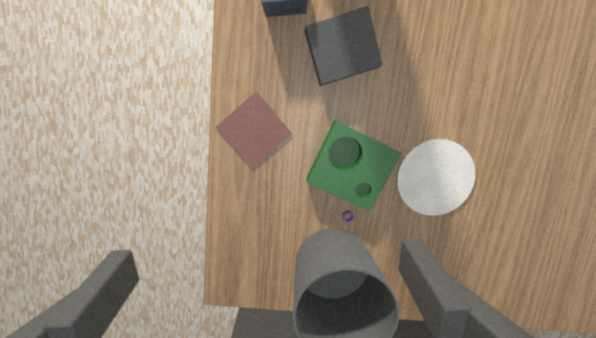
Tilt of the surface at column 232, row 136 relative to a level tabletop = 0°
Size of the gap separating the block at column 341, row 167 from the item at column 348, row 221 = 1.4 cm
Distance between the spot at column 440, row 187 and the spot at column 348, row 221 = 11.5 cm
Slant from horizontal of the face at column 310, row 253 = 88°
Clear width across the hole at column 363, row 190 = 1.8 cm
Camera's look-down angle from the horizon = 79°
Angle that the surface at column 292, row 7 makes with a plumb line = 0°
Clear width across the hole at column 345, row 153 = 3.7 cm
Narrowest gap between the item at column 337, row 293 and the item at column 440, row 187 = 6.9 cm
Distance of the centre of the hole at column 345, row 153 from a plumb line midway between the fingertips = 6.6 cm
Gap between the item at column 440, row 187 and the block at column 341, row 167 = 1.3 cm
